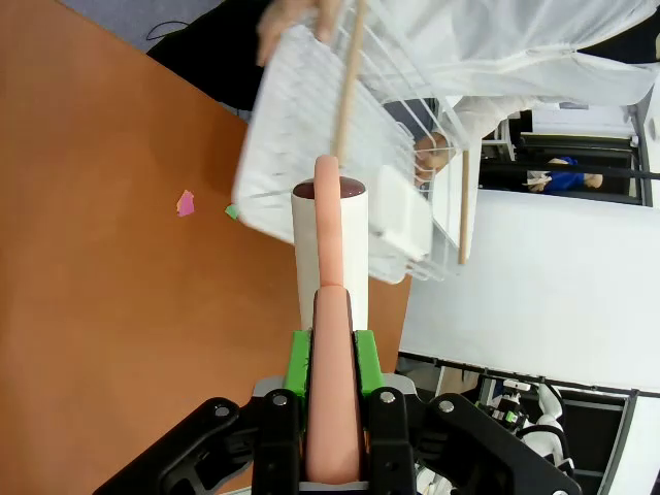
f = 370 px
For this image, is the camera closer to point [335, 252] or not, when compared with the pink scrap located at [186, 202]?
a) No b) Yes

b

For this image, is the camera closer to point [308, 212] or not, when compared with the roller located at [330, 248]?
a) Yes b) No

b

For this image, is the camera closer to point [47, 241] or not, when compared with point [448, 212]?
a) No b) Yes

b

For this image, is the camera closer to point [180, 138] or not, when compared with point [590, 261]?
a) Yes b) No

a

